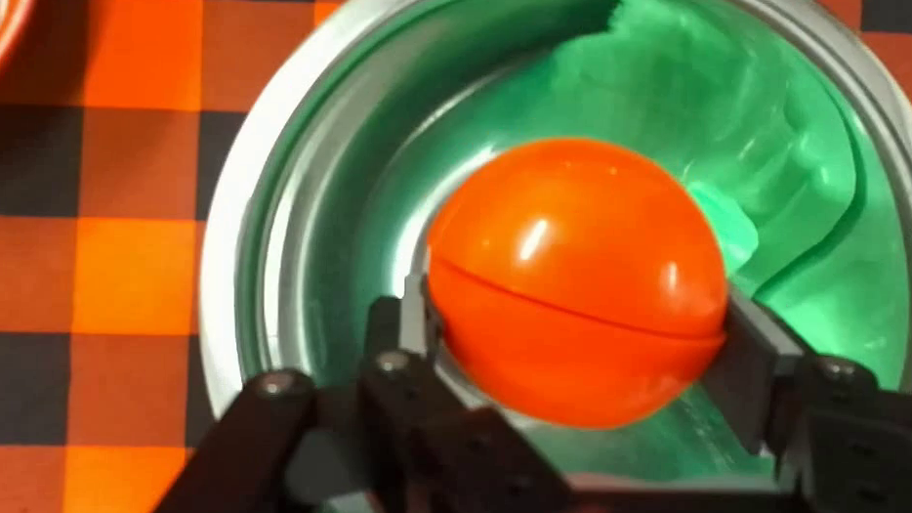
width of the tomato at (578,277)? 59 mm.
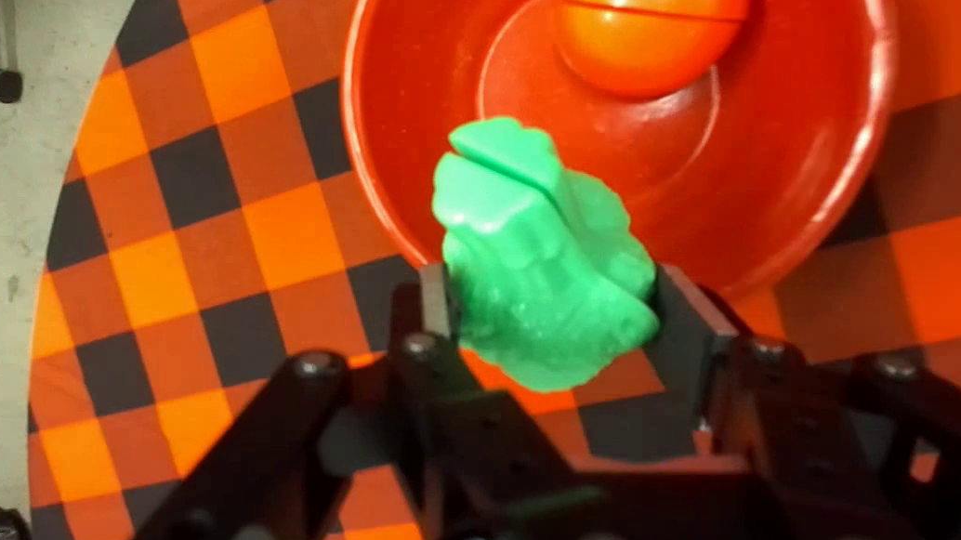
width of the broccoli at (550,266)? 44 mm.
